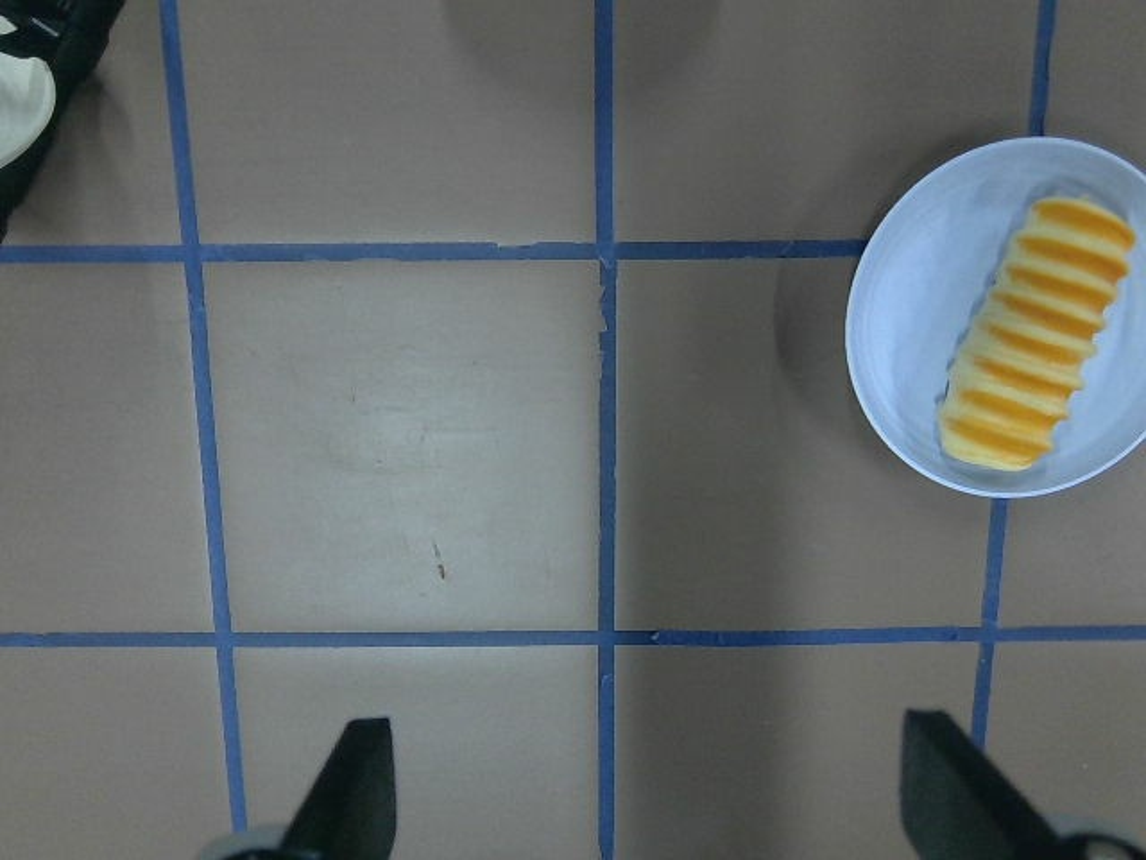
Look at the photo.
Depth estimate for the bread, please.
44.5 cm.
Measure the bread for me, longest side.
15.0 cm.
